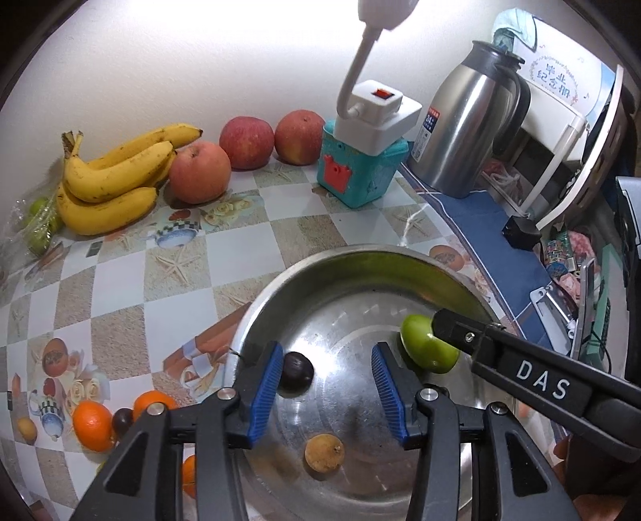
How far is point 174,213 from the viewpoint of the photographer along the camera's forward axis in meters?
0.236

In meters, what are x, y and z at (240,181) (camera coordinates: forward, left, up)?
(0.282, 0.107, 0.128)

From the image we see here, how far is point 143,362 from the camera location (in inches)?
5.94

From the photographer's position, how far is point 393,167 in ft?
0.840

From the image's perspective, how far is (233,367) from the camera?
0.137 m

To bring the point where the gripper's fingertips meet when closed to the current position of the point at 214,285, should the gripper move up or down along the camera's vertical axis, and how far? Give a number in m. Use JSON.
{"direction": "up", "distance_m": 0.032}

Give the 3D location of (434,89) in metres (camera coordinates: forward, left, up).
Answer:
(0.354, -0.225, 0.397)

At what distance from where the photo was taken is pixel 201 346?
0.170 m

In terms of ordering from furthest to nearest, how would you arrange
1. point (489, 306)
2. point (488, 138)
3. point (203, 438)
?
point (488, 138) > point (489, 306) > point (203, 438)

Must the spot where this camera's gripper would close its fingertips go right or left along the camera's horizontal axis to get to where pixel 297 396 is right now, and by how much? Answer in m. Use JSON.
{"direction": "left", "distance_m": 0.020}

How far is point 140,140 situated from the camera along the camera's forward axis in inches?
7.95

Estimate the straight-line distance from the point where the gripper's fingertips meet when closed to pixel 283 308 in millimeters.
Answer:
58

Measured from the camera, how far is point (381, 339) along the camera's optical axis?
20.0 centimetres

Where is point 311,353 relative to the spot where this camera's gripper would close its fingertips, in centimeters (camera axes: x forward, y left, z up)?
(5.3, 1.0, -2.0)

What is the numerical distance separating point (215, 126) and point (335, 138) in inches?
8.02

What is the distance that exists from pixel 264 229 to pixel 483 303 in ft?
0.750

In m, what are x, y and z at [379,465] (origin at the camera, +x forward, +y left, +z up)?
(0.143, -0.041, -0.137)

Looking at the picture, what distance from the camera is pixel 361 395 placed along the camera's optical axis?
17.3 cm

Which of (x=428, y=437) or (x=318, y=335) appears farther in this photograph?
(x=318, y=335)

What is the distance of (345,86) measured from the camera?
11.9 centimetres

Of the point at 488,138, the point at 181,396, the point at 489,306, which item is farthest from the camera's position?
the point at 488,138

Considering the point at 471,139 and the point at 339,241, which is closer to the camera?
the point at 339,241

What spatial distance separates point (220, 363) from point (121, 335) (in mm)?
99

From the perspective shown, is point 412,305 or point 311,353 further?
point 412,305

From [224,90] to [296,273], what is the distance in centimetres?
30.6

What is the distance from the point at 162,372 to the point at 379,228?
0.855ft

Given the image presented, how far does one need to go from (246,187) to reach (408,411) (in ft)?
0.945
